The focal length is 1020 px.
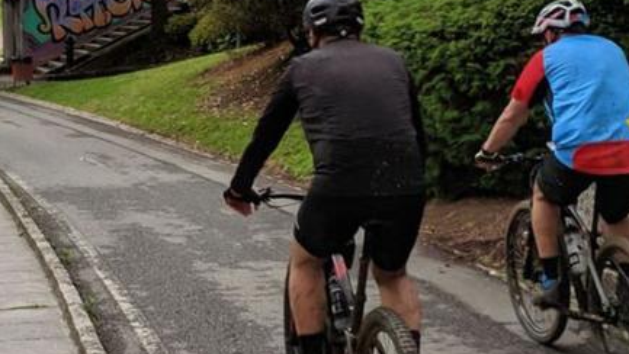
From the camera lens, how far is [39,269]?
764cm

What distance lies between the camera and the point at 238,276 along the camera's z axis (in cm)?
764

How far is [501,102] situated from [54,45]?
30295 millimetres

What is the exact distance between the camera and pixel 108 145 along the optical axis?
15.6 metres

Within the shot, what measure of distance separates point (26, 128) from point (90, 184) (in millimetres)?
6846

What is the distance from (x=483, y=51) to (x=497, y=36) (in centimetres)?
16

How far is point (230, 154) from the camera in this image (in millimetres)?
14467

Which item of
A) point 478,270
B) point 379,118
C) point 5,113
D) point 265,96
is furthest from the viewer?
point 5,113

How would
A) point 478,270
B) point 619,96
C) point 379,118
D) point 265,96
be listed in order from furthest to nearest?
point 265,96
point 478,270
point 619,96
point 379,118

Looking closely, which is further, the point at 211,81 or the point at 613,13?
the point at 211,81

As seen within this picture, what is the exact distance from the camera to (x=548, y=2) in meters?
8.06

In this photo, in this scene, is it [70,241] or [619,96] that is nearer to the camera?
[619,96]

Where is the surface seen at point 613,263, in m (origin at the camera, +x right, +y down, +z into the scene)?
(1.44, 0.42, 5.05)

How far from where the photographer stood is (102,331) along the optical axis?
20.4ft

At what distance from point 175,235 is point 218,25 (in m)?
9.71

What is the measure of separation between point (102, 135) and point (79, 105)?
5253mm

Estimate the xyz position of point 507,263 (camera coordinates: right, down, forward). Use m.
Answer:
(1.16, 0.52, 6.27)

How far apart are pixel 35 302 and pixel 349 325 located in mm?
3258

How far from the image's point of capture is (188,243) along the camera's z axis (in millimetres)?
8811

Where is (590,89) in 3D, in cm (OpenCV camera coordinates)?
(134, -43, 506)

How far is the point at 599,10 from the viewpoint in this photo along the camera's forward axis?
7.89 meters

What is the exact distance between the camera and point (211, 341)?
6.04m

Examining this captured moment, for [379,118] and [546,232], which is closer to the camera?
[379,118]
